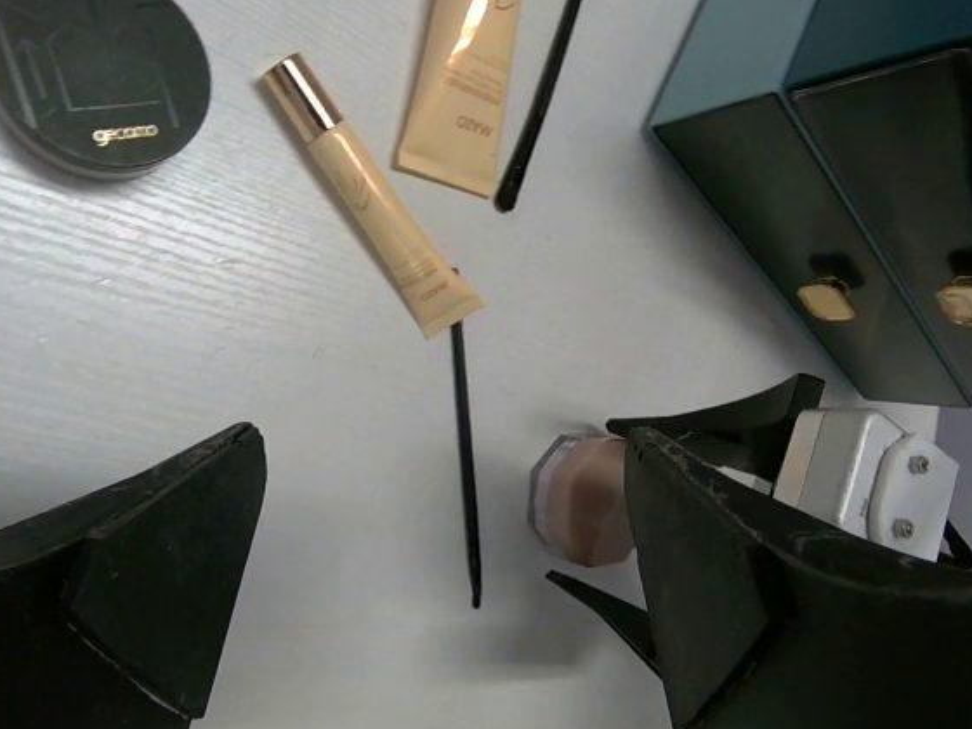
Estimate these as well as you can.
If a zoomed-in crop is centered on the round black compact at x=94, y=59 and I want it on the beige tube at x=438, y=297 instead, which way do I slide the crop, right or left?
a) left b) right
b
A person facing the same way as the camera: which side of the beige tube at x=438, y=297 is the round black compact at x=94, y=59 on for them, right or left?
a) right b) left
b
